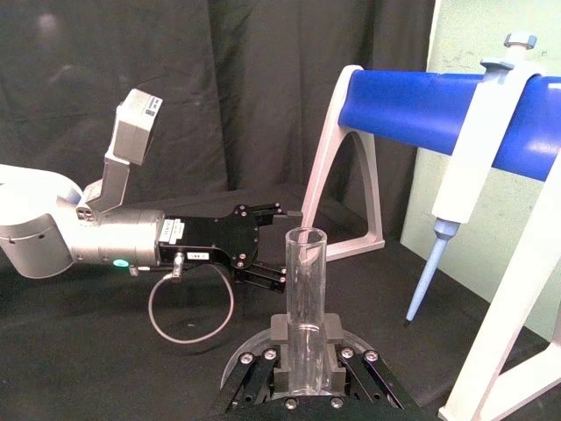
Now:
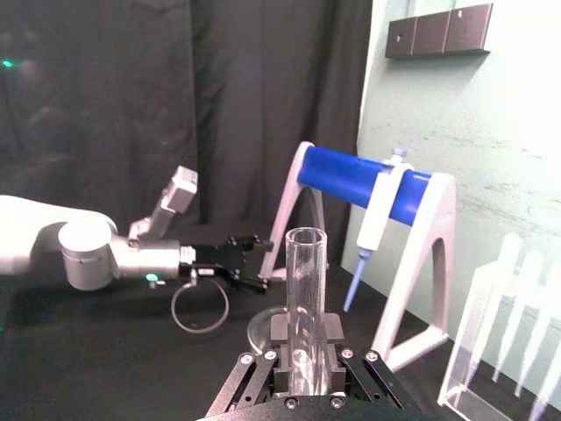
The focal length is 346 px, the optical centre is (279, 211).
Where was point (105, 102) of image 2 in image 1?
[100, 39]
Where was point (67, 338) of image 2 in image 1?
[28, 337]
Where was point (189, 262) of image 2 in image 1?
[173, 243]
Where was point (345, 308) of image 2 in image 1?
[410, 313]
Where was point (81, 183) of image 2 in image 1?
[84, 143]
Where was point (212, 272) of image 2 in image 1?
[207, 257]
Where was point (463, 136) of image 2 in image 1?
out of view
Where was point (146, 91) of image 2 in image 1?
[149, 23]
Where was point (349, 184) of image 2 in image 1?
[420, 117]
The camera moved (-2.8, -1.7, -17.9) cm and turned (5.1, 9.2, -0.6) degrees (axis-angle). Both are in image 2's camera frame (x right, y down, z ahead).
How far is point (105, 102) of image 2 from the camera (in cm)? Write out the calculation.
In image 1: (100, 39)
Lens distortion: small
Without the rotation = (100, 39) rotated by (-5.1, -9.2, 0.6) degrees = (34, 59)
Parallax in x = 34 - 105 = -71 px
Pixels from centre = 34 - 279 = -245 px
Depth = (focal length * move right - pixels from centre * move ahead) / parallax = (346 * (-2.8) - (-245) * (-17.9)) / (-71) = (-968.8 - 4385.5) / (-71) = -5354.3 / (-71) = 75.4 cm
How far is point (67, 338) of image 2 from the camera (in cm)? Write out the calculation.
In image 1: (28, 337)
Lens distortion: small
Without the rotation = (28, 337) rotated by (-5.1, -9.2, 0.6) degrees = (-84, 392)
Parallax in x = -84 - 67 = -151 px
Pixels from centre = -84 - 279 = -363 px
Depth = (focal length * move right - pixels from centre * move ahead) / parallax = (346 * (-2.8) - (-363) * (-17.9)) / (-151) = (-968.8 - 6497.7) / (-151) = -7466.5 / (-151) = 49.4 cm
